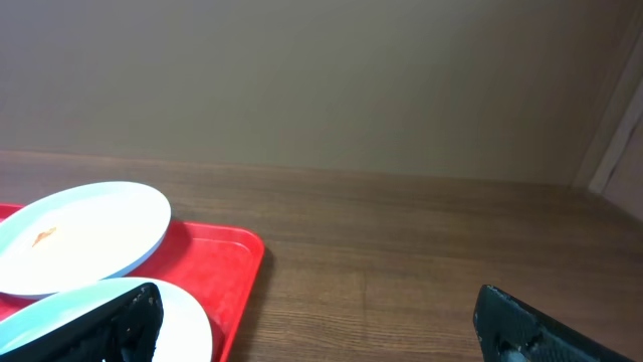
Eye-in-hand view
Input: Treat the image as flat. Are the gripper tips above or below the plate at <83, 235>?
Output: below
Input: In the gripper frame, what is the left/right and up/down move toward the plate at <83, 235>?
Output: 28.2 cm to the left, then 15.0 cm down
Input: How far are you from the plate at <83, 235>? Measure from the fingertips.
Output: 40.6 cm
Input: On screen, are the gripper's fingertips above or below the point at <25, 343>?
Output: above
